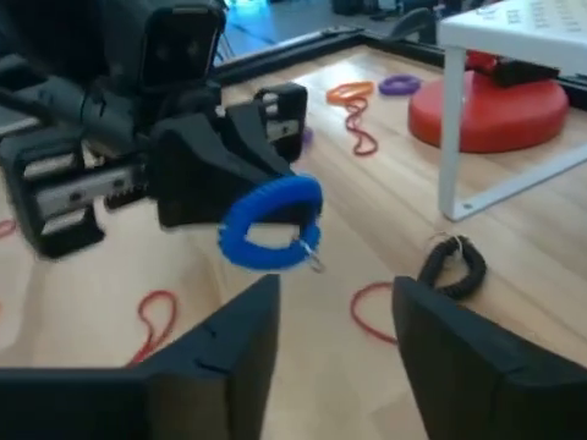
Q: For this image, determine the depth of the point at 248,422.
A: 7.3 centimetres
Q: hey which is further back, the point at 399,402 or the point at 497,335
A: the point at 399,402
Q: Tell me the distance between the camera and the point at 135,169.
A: 19.6 centimetres
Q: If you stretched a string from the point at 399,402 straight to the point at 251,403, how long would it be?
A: 14.3 centimetres
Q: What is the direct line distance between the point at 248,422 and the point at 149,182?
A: 14.9 centimetres
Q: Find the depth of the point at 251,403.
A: 7.4 centimetres
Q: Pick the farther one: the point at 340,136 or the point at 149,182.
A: the point at 340,136
